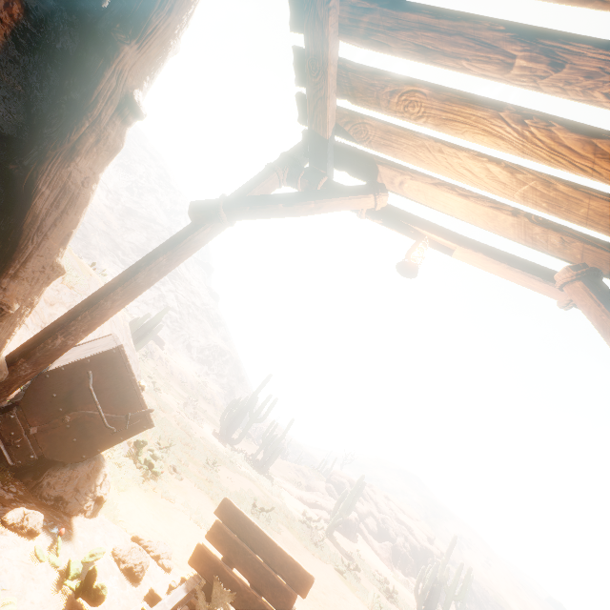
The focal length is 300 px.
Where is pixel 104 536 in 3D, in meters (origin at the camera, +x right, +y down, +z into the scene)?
(-2.04, 2.35, 3.10)

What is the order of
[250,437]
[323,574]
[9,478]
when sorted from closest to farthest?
[9,478], [323,574], [250,437]

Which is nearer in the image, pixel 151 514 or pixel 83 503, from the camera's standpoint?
pixel 83 503

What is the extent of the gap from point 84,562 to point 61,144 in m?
3.06

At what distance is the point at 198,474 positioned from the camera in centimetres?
935

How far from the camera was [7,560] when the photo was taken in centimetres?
197

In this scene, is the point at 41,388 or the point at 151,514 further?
the point at 151,514

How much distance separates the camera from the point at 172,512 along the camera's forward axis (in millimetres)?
5688

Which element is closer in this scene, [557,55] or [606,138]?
[557,55]

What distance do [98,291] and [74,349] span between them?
1518mm

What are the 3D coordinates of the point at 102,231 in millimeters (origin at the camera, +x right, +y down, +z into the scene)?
(-30900, -11269, 46531)

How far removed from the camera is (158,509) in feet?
17.7

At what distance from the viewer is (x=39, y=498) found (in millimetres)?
2854

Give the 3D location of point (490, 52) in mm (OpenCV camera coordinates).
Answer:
(1322, -1798, 2176)

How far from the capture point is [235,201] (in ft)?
11.0

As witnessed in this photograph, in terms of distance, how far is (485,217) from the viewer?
3123mm

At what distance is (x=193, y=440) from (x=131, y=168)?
77215mm

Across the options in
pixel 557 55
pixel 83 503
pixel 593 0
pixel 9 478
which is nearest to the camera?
pixel 593 0

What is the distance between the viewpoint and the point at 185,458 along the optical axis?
9.45 metres

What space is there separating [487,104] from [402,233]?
1356 mm

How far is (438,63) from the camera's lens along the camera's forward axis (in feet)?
7.86

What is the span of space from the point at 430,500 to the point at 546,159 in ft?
317

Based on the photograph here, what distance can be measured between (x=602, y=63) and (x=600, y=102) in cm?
23
